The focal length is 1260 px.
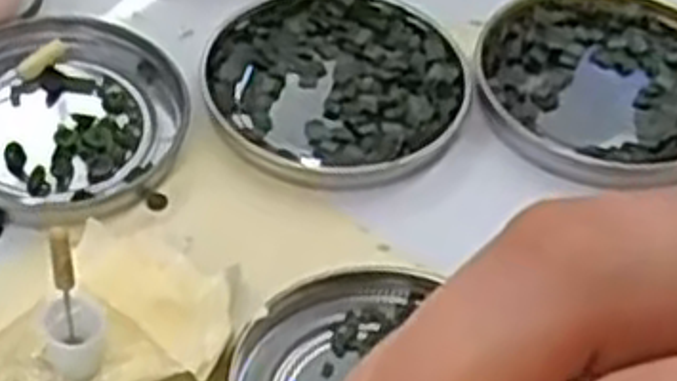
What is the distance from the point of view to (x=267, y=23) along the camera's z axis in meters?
0.409

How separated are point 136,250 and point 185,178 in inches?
2.42

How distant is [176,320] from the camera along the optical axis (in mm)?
293

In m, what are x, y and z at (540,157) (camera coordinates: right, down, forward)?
(0.058, -0.009, 0.382)

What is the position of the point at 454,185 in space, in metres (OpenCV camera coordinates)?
(0.033, -0.001, 0.377)

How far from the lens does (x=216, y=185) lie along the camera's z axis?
36.5cm

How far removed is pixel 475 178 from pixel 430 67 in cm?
4.1

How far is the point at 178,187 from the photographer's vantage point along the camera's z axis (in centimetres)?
36.3

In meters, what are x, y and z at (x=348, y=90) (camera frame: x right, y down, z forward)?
(0.002, -0.030, 0.394)

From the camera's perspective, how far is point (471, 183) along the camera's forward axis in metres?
0.378

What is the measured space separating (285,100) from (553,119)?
8.1 cm

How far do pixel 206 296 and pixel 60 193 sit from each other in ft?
0.267

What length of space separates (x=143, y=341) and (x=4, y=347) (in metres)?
0.033

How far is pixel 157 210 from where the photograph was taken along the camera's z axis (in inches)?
14.10

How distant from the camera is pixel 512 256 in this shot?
14.4 centimetres

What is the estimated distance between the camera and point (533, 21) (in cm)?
41.9

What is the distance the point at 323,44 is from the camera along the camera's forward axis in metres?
0.409
